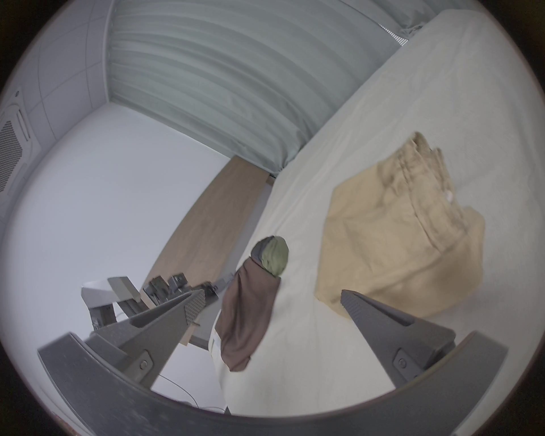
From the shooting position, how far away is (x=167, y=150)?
111.4 centimetres

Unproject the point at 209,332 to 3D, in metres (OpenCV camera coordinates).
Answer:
(-0.384, 0.694, 0.720)

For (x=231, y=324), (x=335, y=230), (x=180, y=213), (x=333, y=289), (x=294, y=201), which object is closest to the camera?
(x=333, y=289)

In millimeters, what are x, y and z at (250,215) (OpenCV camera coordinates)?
(-166, -25, 1147)

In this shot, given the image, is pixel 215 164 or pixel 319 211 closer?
pixel 319 211

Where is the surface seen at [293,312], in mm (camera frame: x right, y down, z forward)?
(45, 201, 284)

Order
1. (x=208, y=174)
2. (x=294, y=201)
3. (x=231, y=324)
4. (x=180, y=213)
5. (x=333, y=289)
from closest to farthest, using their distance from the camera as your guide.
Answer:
1. (x=333, y=289)
2. (x=231, y=324)
3. (x=294, y=201)
4. (x=180, y=213)
5. (x=208, y=174)

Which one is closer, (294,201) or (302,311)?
(302,311)

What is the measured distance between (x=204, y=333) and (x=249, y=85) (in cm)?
165.8

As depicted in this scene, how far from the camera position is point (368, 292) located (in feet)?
0.47

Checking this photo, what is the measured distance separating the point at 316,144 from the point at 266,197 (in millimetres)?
643

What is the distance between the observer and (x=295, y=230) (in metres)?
0.47

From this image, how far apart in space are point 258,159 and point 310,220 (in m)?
1.09

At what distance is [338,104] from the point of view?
78.0 cm

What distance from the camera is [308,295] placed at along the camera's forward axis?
0.896ft

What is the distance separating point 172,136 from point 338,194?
64.27 inches

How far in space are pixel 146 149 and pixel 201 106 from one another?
0.63m

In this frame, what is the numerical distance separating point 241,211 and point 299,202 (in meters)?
0.66

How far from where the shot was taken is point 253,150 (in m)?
1.28

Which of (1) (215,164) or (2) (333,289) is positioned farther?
(1) (215,164)

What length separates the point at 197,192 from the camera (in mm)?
1085

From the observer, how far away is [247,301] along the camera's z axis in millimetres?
410

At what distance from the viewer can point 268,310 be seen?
13.86 inches
